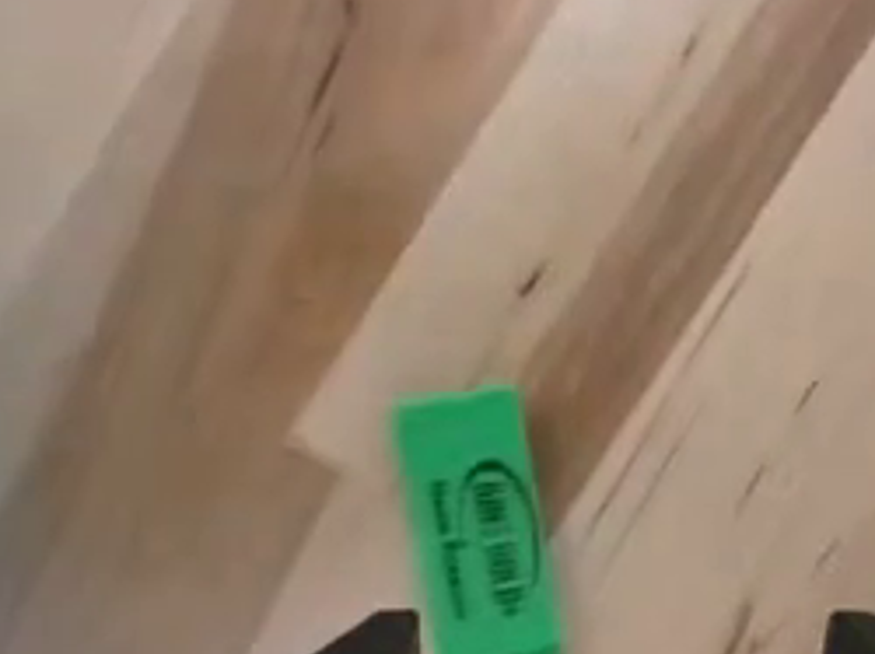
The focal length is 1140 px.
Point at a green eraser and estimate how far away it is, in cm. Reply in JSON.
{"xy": [456, 431], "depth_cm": 17.4}
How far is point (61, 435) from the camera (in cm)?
16.6
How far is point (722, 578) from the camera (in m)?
0.188
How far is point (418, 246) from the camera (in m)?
0.170
